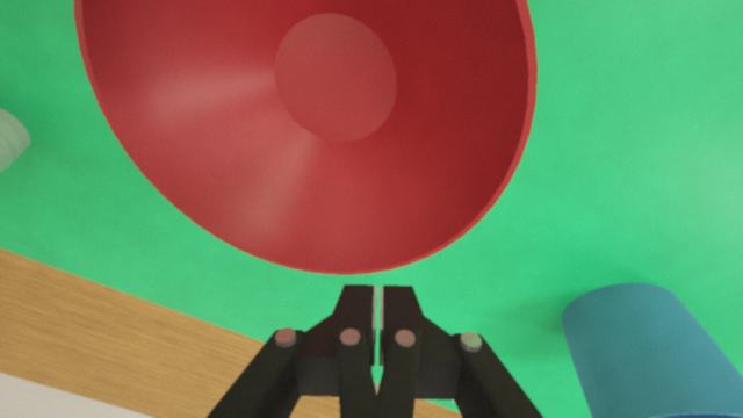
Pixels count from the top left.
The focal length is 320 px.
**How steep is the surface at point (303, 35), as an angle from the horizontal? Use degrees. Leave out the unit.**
0

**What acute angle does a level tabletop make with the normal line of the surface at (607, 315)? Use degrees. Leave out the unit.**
3

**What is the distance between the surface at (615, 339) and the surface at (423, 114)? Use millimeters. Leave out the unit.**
196

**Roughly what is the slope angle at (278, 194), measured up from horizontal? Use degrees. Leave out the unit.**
49

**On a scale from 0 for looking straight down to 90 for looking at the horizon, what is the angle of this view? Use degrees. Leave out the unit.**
39

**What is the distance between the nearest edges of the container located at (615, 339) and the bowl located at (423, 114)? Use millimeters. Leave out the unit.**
152

